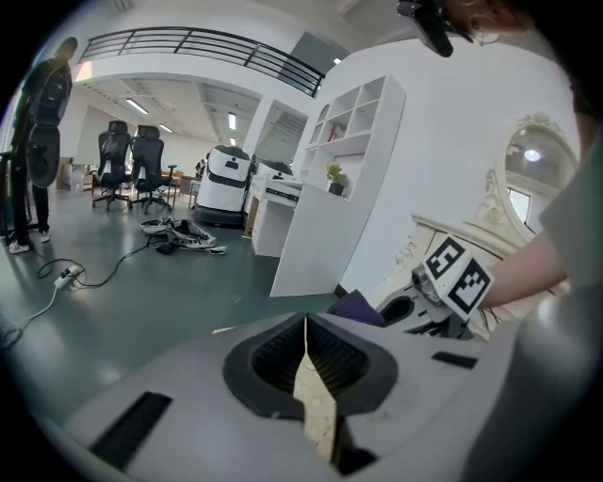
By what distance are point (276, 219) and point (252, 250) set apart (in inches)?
17.44

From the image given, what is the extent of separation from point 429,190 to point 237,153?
201.6cm

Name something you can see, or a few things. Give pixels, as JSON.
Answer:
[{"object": "seat", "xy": [317, 414]}]

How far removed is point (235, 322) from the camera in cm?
63.6

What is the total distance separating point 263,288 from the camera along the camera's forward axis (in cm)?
97.5

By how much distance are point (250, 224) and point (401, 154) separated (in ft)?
5.626

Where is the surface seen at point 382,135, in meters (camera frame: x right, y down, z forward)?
(0.568, -0.737, 0.784)

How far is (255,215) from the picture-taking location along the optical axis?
67.58 inches

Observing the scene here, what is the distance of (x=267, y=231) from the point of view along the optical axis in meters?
1.352

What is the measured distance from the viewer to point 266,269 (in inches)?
48.13

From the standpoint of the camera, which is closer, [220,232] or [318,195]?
[318,195]

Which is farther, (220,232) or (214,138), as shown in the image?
(214,138)

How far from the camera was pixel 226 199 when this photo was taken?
171.6cm

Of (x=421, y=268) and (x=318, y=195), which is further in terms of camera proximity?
(x=318, y=195)

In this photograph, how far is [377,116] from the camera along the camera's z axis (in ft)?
2.347

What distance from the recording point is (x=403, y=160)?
0.793 m

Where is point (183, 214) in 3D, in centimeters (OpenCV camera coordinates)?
(-190.1, -40.7, 186.2)

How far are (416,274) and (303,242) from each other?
706 mm
